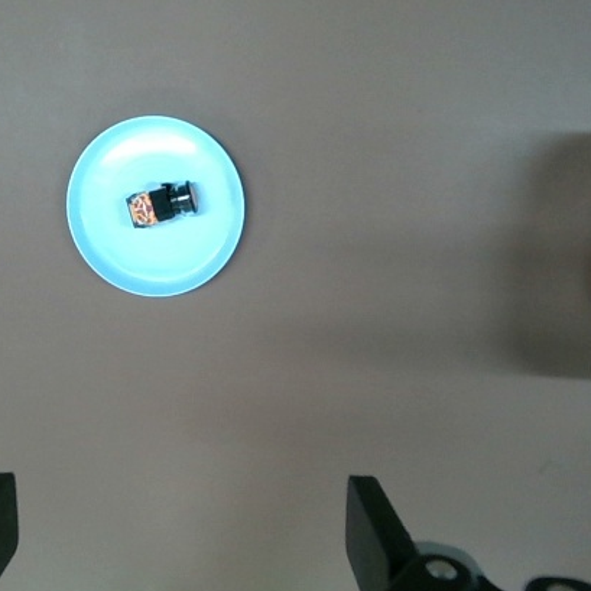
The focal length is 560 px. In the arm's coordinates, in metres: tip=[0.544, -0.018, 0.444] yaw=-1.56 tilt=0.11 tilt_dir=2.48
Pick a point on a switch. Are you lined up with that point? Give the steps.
Switch: pixel (162, 203)
Going straight down, the gripper lands at: (236, 279)
Offset right in the picture ≈ -0.072 m
Offset up in the picture ≈ 0.084 m
Picture right, in the arm's axes = (cos(yaw), sin(yaw)) = (cos(-1.56), sin(-1.56)) = (0.011, -1.000)
Picture up, in the arm's axes = (-sin(yaw), cos(yaw)) = (1.000, 0.011)
Move = offset right * picture right + offset up * picture up = -0.072 * (0.011, -1.000) + 0.084 * (1.000, 0.011) = (0.083, 0.073) m
Goal = tip + move = (0.544, -0.018) + (0.083, 0.073) = (0.627, 0.055) m
Distance to move = sqrt(0.083^2 + 0.073^2) = 0.111 m
Lined up (within 0.02 m)? 0.111 >= 0.02, so no
